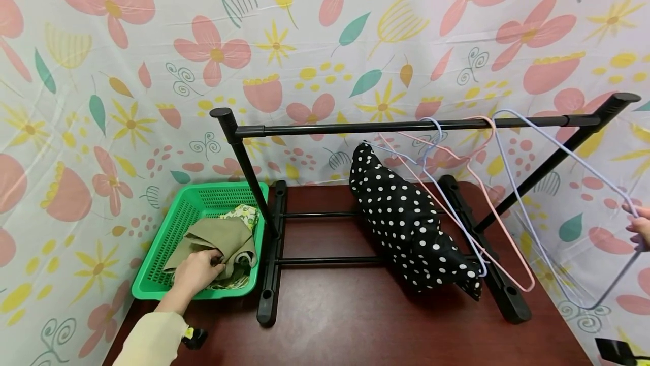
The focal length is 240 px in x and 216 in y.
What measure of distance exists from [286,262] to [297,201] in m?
0.254

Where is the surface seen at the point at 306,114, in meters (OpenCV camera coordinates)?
(-0.025, -0.187, 0.595)

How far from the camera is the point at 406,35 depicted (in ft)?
1.461

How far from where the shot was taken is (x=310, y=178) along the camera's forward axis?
2.678ft

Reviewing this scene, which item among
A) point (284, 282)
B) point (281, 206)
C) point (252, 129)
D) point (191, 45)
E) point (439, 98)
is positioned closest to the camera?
point (252, 129)

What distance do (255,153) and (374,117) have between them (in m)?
0.351

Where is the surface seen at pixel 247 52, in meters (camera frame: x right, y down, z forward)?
(-0.136, -0.286, 0.476)

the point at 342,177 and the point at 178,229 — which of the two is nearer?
the point at 178,229

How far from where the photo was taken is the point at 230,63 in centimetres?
50.3

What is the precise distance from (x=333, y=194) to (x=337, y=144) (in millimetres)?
248

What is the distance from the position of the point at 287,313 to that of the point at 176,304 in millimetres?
258

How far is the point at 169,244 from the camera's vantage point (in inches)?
25.03

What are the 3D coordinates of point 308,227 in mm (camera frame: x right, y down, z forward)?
(-24, 152, 745)

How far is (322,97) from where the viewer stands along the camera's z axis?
568 millimetres

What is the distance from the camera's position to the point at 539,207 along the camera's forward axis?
0.627 metres

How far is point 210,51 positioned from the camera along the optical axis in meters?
0.488

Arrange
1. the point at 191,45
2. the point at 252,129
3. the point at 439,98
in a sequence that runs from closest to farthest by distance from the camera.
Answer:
the point at 252,129, the point at 191,45, the point at 439,98

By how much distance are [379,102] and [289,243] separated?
1.593ft

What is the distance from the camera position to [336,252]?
674mm

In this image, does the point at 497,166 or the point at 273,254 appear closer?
the point at 273,254

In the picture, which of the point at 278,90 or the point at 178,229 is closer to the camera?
the point at 278,90

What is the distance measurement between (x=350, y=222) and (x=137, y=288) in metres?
0.552

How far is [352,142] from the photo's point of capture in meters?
0.691
